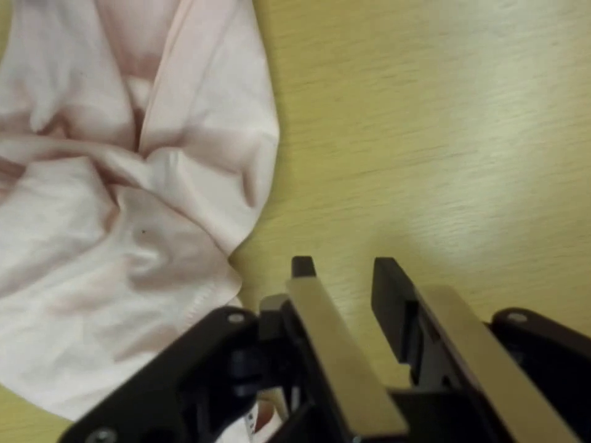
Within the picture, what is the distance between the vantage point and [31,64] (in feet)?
0.713

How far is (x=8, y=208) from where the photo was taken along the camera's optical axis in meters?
0.221

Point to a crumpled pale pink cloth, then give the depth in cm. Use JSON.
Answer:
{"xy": [101, 245], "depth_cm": 22.4}

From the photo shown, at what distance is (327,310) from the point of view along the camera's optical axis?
0.399 feet

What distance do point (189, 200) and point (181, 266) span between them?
36 millimetres

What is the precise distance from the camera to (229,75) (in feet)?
0.735

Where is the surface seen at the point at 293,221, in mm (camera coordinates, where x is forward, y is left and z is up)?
(267, 1, 0)

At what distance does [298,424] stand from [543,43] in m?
0.233

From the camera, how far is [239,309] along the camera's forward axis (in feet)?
0.395

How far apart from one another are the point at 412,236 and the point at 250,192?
4.05 inches

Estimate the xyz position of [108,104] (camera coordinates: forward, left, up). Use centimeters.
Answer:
(22.8, 9.7, 6.0)

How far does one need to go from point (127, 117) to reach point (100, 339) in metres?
0.121

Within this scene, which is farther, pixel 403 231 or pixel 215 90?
pixel 403 231

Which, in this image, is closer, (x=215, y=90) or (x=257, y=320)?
(x=257, y=320)

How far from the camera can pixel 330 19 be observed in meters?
0.222

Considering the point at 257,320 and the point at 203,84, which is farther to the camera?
the point at 203,84

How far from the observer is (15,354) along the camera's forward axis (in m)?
0.240

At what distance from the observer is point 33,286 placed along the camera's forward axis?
0.736ft
